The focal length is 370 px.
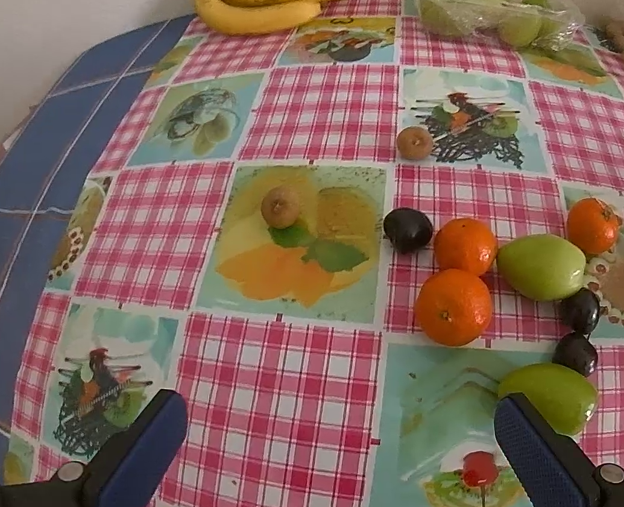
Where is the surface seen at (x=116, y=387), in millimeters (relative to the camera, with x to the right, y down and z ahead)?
(-134, 87, 213)

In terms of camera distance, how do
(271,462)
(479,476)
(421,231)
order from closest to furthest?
(479,476)
(271,462)
(421,231)

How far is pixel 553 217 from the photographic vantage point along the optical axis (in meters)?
0.21

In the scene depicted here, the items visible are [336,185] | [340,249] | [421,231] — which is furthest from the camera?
[336,185]

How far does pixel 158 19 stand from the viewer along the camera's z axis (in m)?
0.49

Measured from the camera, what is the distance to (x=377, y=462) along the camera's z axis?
0.548 ft

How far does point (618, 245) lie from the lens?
0.638ft

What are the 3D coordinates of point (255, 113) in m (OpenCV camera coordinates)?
(-0.051, -0.124, 0.309)

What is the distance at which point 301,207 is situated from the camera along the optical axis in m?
0.25

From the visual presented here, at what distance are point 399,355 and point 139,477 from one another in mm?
152

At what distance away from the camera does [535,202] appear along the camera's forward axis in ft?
0.72

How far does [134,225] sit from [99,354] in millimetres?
107

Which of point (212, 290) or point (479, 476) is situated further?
point (212, 290)

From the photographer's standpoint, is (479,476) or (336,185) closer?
(479,476)

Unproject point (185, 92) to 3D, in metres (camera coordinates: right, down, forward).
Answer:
(-0.134, -0.170, 0.347)

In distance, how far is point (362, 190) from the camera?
0.817 feet

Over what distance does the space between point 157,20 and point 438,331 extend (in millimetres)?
624

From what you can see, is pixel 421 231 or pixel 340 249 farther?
pixel 340 249

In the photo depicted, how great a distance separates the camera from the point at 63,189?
325 mm

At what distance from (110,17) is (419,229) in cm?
64.1

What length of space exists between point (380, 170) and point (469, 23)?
20.5cm

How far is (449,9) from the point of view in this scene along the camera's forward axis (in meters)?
0.28

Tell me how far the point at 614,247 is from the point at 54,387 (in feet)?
1.39
